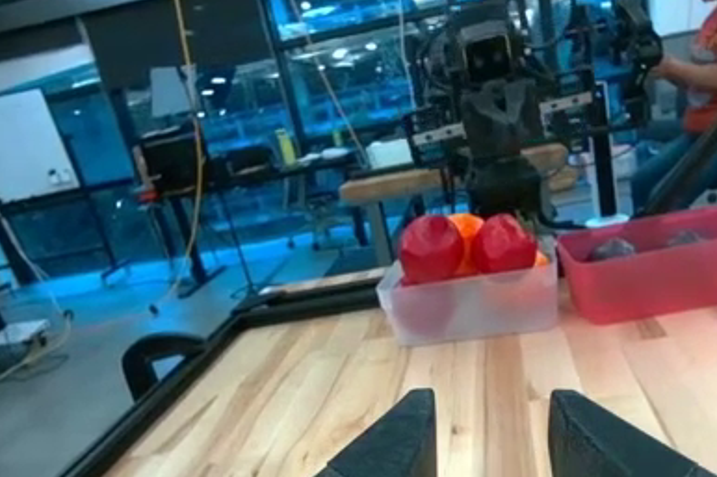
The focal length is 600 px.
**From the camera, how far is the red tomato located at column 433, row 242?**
About 580 mm

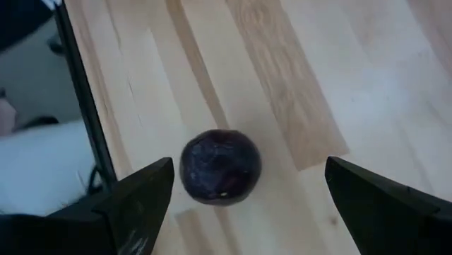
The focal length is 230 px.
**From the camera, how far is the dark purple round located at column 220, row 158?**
About 168 mm

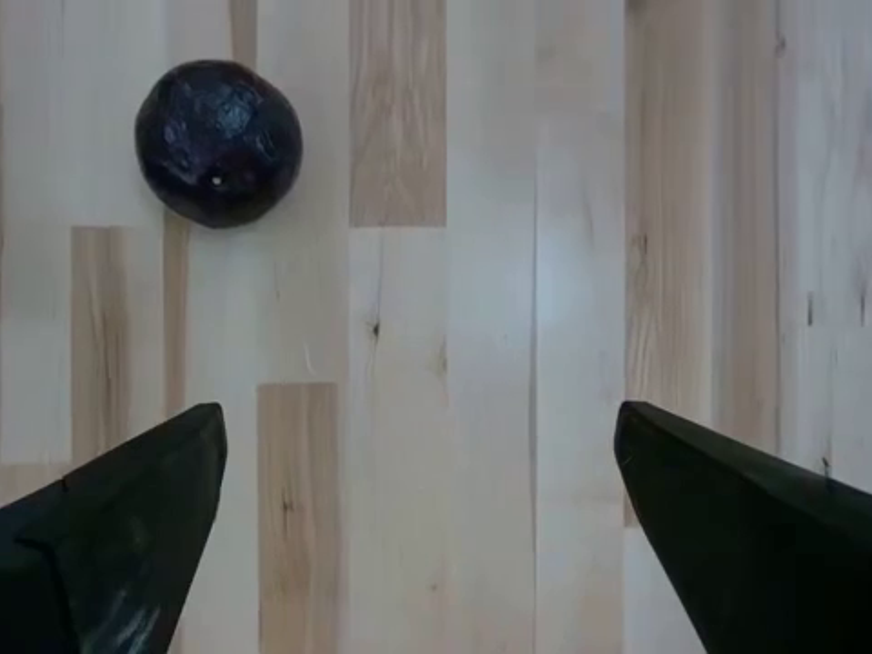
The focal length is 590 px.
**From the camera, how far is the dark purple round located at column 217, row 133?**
About 224 mm

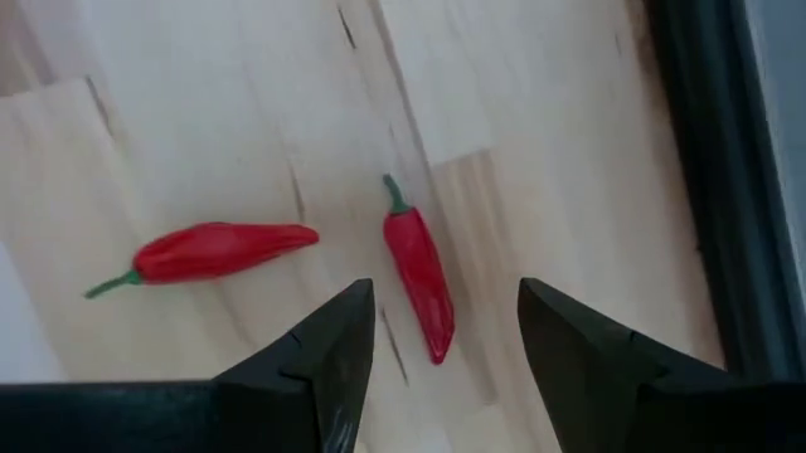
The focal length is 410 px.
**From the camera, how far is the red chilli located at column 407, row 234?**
About 133 mm

